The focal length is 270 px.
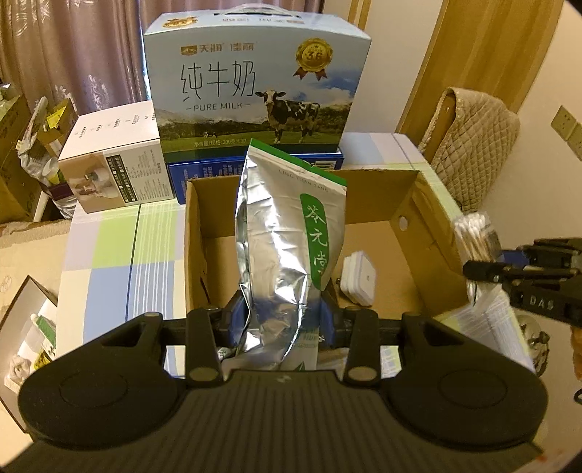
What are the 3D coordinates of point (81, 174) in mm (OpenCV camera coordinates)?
(-321, -90, 335)

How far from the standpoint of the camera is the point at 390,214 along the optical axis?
459 millimetres

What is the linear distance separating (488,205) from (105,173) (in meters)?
1.200

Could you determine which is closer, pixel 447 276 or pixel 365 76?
pixel 447 276

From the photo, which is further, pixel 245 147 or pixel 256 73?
pixel 245 147

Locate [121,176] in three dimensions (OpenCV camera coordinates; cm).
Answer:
(-25.8, -8.8, 37.1)

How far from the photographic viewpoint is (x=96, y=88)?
41.46 inches

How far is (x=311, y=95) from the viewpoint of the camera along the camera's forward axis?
33.0 centimetres

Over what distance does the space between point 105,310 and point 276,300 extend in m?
0.337

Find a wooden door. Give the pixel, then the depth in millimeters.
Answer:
(483,61), 469 millimeters

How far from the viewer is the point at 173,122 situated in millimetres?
318

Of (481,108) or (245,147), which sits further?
(481,108)

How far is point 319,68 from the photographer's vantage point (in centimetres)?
29.6

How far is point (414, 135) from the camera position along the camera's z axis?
668 millimetres

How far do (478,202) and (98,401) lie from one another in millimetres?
1147

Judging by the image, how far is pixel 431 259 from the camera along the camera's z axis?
36.6cm

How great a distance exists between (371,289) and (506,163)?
0.858 m

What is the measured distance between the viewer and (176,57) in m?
0.244
